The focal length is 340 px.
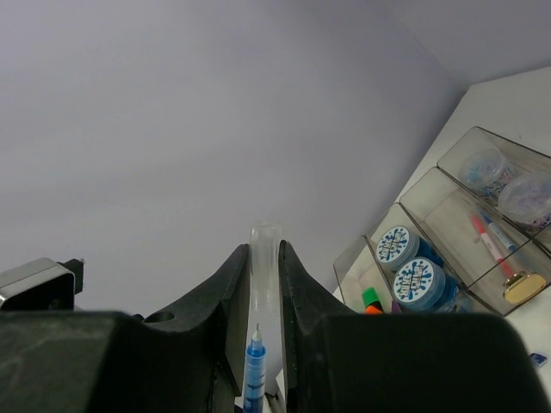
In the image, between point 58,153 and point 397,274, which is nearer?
point 397,274

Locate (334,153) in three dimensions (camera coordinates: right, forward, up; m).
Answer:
(0.109, 0.645, 0.105)

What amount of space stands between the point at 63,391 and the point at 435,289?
0.409m

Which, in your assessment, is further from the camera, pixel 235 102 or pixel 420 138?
pixel 420 138

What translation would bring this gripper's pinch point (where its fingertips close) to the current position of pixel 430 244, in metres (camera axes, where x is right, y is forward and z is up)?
(0.203, 0.286, -0.027)

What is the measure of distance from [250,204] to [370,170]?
0.249m

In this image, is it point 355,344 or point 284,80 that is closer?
point 355,344

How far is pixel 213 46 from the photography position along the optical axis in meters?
0.563

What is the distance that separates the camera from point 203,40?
0.558 meters

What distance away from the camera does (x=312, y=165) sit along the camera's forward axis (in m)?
0.635

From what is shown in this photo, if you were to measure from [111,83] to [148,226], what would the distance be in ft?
0.770

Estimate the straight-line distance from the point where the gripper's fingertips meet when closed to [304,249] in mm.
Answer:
510

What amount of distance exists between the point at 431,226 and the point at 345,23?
0.396 m

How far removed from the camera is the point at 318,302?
0.278 feet

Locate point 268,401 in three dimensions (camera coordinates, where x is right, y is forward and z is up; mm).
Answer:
(-17, 633, -361)

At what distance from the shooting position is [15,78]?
0.489 metres

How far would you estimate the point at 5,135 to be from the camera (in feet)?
1.618

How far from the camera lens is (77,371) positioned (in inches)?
1.19

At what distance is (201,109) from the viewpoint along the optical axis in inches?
22.44

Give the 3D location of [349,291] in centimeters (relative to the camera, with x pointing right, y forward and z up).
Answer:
(12.6, 59.5, -14.4)

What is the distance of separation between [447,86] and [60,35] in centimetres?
69.9

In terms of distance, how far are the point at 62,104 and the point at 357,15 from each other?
52.8 centimetres

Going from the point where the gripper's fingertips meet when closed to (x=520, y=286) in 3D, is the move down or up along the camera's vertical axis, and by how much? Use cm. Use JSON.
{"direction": "down", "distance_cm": 5.7}

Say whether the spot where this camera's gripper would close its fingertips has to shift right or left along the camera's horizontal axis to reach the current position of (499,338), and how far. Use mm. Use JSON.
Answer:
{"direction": "right", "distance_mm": 26}

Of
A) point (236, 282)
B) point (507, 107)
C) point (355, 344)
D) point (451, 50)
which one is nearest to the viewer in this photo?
point (355, 344)

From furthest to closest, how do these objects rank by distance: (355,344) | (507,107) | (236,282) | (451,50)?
1. (451,50)
2. (507,107)
3. (236,282)
4. (355,344)

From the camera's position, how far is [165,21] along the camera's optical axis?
0.539 metres
